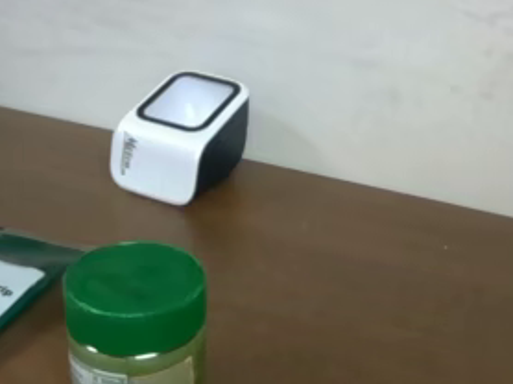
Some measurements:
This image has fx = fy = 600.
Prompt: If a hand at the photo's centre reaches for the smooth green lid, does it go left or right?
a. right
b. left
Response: b. left

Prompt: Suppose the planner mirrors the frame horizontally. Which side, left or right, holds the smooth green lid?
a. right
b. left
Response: a. right

